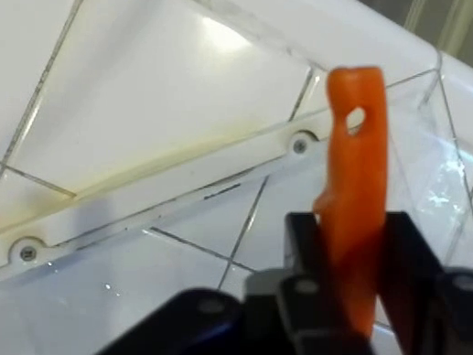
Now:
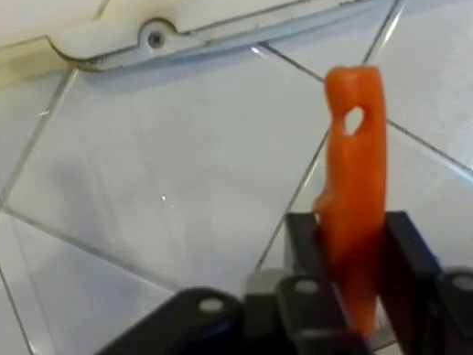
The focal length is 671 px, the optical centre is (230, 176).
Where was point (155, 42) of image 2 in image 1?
[28, 256]
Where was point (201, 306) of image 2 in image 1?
on the gripper
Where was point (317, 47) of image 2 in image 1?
[196, 220]
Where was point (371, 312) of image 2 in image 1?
on the gripper
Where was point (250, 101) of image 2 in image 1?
[135, 279]
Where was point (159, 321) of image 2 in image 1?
on the gripper
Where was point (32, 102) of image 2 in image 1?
out of view
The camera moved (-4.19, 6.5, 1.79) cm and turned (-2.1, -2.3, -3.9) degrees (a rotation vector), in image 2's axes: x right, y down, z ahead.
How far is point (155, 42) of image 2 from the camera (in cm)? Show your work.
Match in image 1: (28, 256)
Lens distortion: small
With the camera's turn undone = (28, 256) rotated by (2.1, 2.3, 3.9) degrees = (54, 218)
Shift in y = 218 - 42 = 176 px
Pixels from centre = 218 - 176 = 42 px
Depth = (focal length * move down - pixels from centre * move ahead) / shift = (671 * 6.5 - 42 * 1.79) / 176 = (4361.5 - 75.18) / 176 = 4286.32 / 176 = 24.4 cm
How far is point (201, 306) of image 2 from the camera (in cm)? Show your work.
Match in image 1: it moves with the camera, so can't triangulate
Depth by eye ~ 12.0 cm
